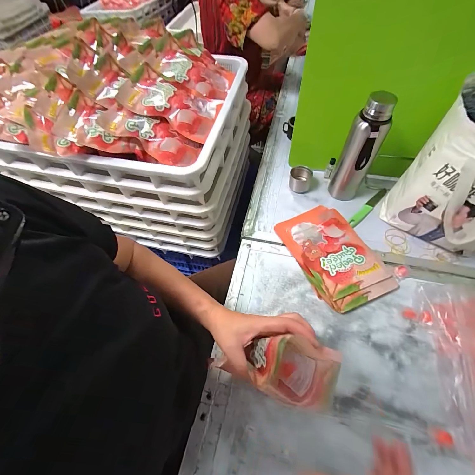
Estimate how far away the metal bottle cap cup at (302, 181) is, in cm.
70.7
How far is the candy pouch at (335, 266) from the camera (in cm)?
59.1
